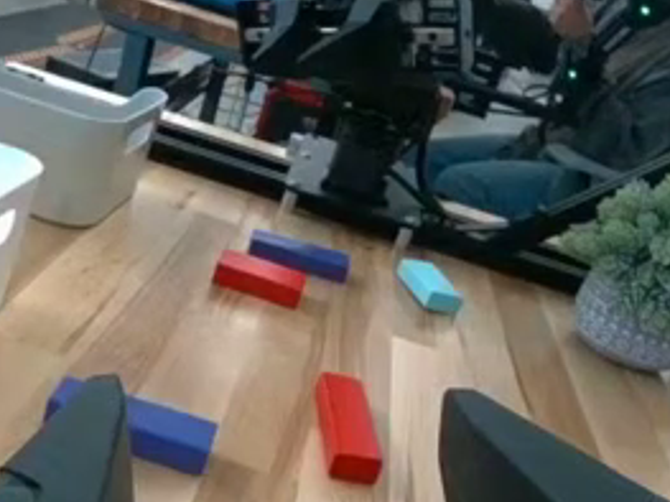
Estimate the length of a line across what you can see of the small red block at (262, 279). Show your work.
Actual size ≈ 6.0 cm
Edge pixels: (217, 265), (302, 292)
Apparent size = √((302 - 217)² + (292 - 265)²) = 89 px
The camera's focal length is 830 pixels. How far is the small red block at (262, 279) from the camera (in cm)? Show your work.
Distance = focal length · actual size / apparent size = 830 · 6.0 / 89 = 56.0 cm
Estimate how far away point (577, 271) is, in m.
0.752
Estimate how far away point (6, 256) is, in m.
0.424
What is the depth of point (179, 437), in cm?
36.9
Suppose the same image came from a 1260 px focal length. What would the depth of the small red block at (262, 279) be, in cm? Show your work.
Distance = focal length · actual size / apparent size = 1260 · 6.0 / 89 = 84.9 cm
